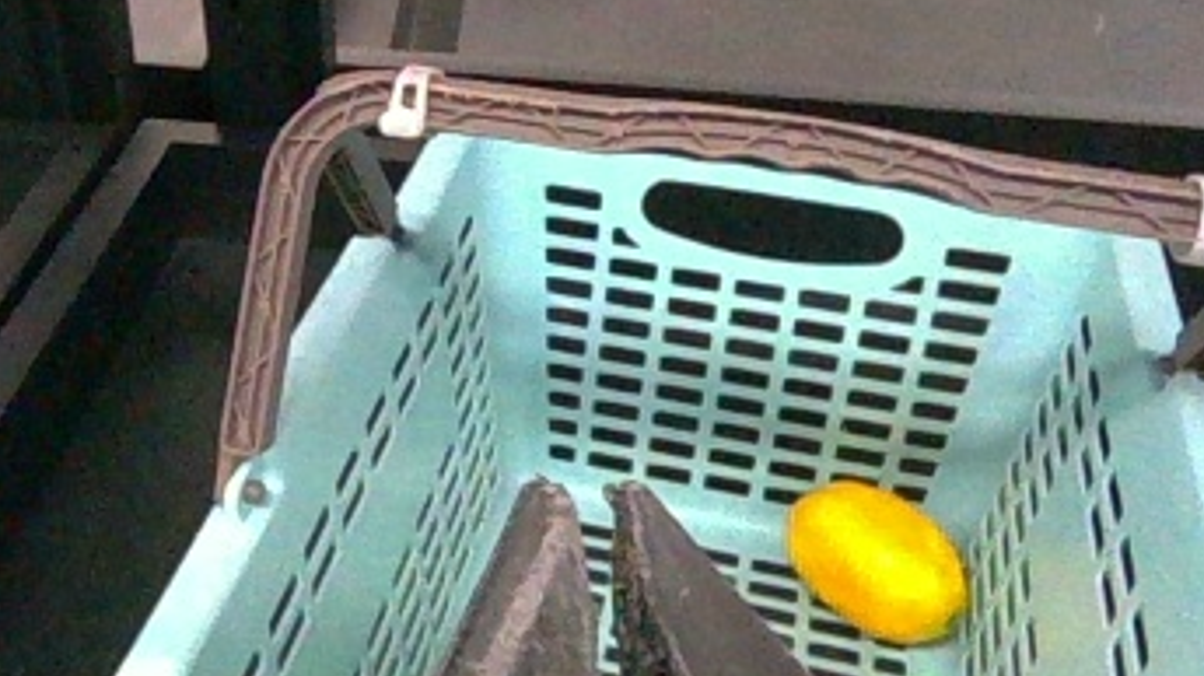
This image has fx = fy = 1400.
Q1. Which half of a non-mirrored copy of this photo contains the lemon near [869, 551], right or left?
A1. right

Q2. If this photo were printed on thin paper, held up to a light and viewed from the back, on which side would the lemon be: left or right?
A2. left

